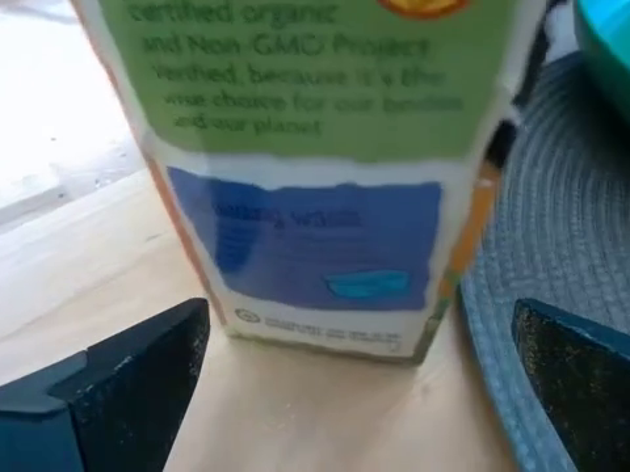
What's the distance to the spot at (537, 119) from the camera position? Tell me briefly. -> It's roughly 20.3 cm from the lens.
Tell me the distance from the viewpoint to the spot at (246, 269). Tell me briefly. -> It's roughly 9.9 cm from the lens.
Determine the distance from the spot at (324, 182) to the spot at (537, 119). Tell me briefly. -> The distance is about 17.3 cm.
